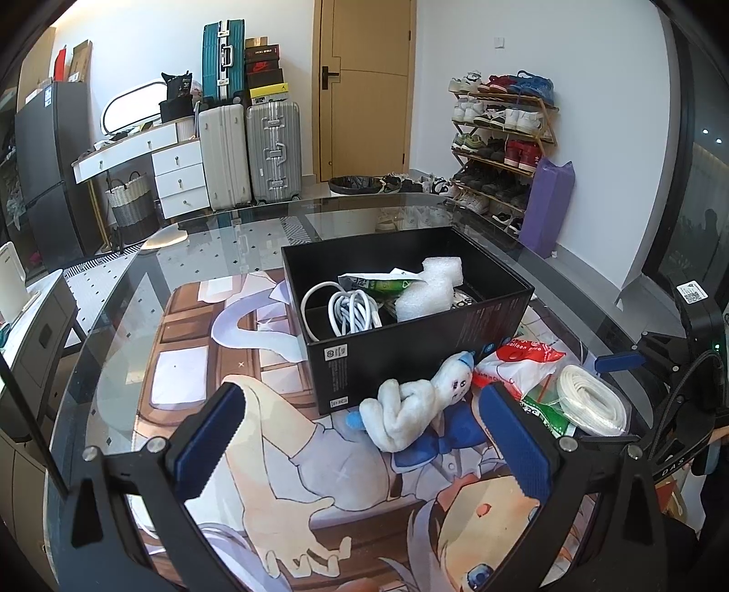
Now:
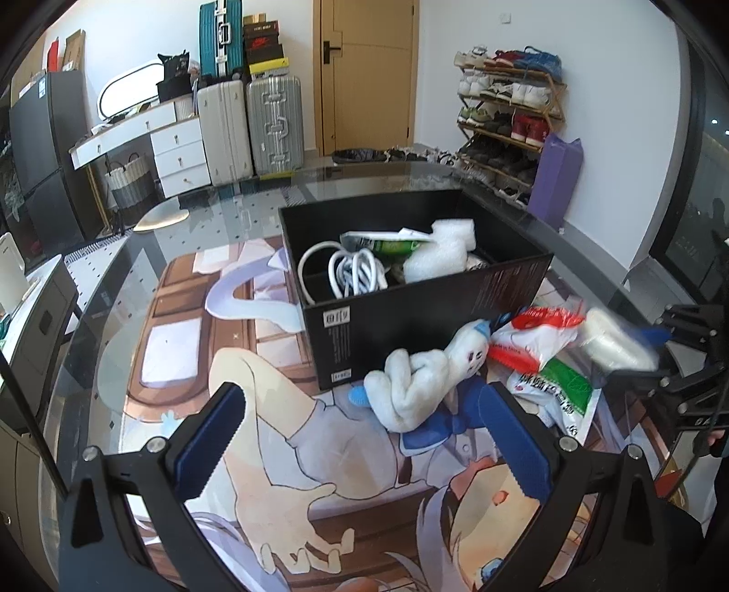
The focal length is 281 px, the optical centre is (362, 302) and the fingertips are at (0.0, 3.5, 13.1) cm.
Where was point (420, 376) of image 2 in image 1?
[409, 403]
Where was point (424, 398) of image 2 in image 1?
[412, 422]
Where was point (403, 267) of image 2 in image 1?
[395, 305]
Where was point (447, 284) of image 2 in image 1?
[433, 321]
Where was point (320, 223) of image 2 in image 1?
[320, 261]
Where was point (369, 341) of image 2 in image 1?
[364, 372]
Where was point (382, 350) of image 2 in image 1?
[375, 379]
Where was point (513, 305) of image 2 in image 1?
[496, 337]
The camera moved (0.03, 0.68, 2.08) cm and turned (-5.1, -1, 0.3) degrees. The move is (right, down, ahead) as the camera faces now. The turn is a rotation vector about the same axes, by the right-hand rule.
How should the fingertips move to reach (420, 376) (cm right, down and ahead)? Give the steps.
Match in image 1: (409, 403)
Lens distortion: small
Without the rotation = (409, 403) rotated by (5.1, 1, -0.3) degrees = (413, 376)
Disparity in x = 413 - 420 = -7 px, too small to triangulate
Depth by eye ≈ 14.4 cm
Right of the camera ≈ 3.1 cm
Down from the camera ≈ 3.9 cm
Offset = (right, down, depth) - fingertips = (3.1, 3.9, 14.4) - (0.0, 3.5, 13.1) = (3.1, 0.4, 1.3) cm
Between the fingers? maybe
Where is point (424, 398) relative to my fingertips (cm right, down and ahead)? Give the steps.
Match in image 1: (412, 422)
Lens distortion: small
Without the rotation = (412, 422) rotated by (5.1, 1, -0.3) degrees = (416, 394)
Disparity in x = 416 - 424 = -8 px, too small to triangulate
Depth by eye ≈ 13.8 cm
Right of the camera ≈ 3.2 cm
Down from the camera ≈ 5.0 cm
Offset = (right, down, depth) - fingertips = (3.2, 5.0, 13.8) - (0.0, 3.5, 13.1) = (3.2, 1.5, 0.7) cm
Between the fingers? maybe
